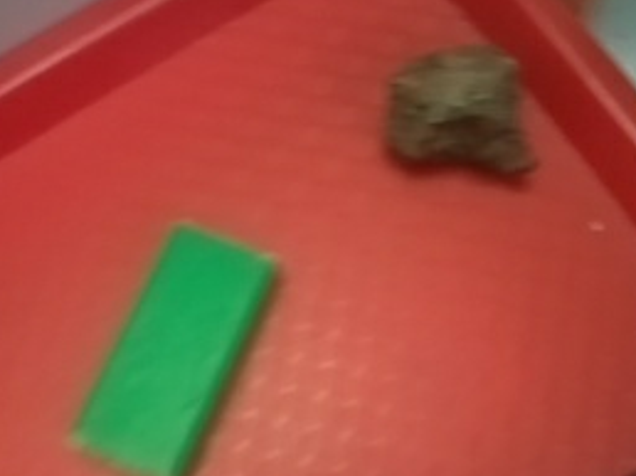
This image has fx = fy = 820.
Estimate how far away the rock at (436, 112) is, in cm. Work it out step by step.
Real size ~ 3.4 cm
Edge pixels: (385, 112), (521, 112)
Size in pixels = 521 - 385 = 136 px
Distance from the camera = focal length * real size / size in pixels = 820 * 3.4 / 136 = 20.5 cm
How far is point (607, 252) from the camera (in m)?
0.21
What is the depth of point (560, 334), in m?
0.21
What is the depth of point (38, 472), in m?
0.21
